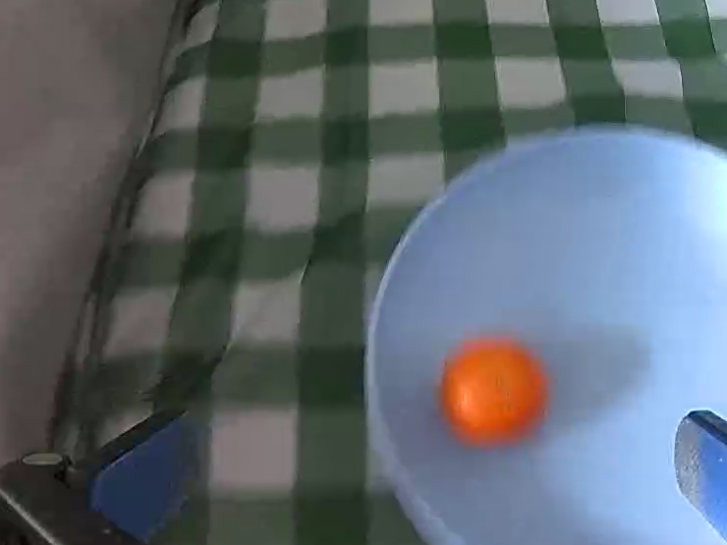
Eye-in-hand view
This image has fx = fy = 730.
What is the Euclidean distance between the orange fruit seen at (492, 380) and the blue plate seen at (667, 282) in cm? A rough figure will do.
Approx. 9 centimetres.

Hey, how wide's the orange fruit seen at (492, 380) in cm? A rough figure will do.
Approx. 4 centimetres.

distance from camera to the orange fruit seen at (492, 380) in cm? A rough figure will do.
Approx. 24 centimetres.

